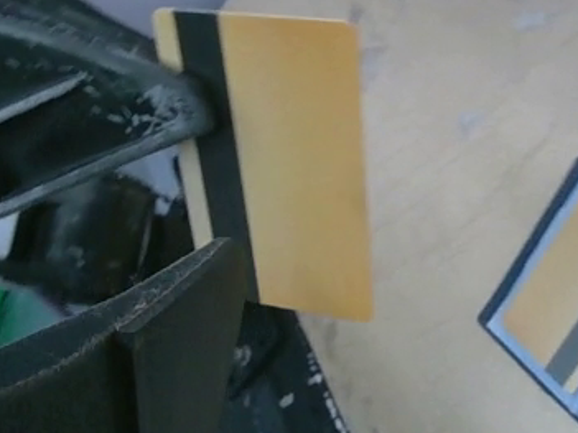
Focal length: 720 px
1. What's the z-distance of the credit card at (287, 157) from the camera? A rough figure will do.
19cm
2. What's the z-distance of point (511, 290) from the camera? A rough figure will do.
36cm
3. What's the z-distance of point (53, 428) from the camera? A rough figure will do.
8cm
